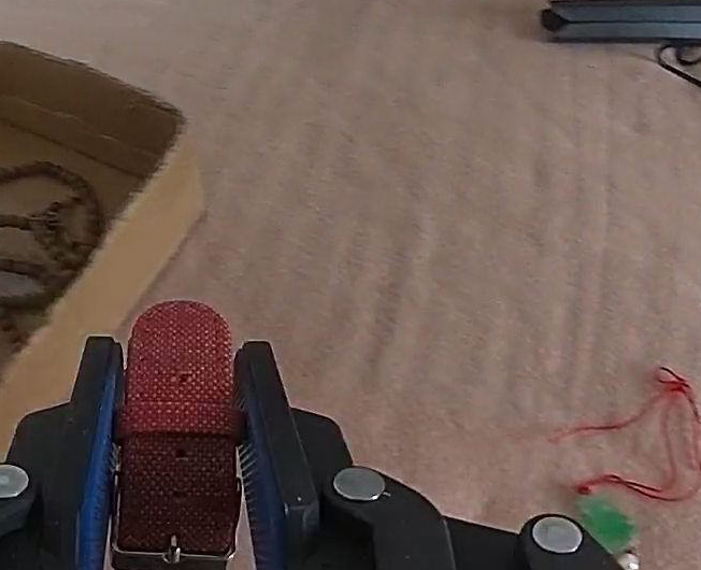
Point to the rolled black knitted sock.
Not in the image.
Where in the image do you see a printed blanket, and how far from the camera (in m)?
Not visible.
Which is farther from the spot the photo was taken from, the point at (362, 290) or the point at (328, 139)?
point at (328, 139)
